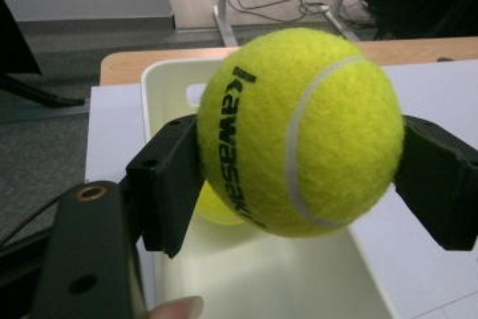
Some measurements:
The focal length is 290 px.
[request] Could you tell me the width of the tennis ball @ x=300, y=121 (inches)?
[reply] Something like 2.1 inches.
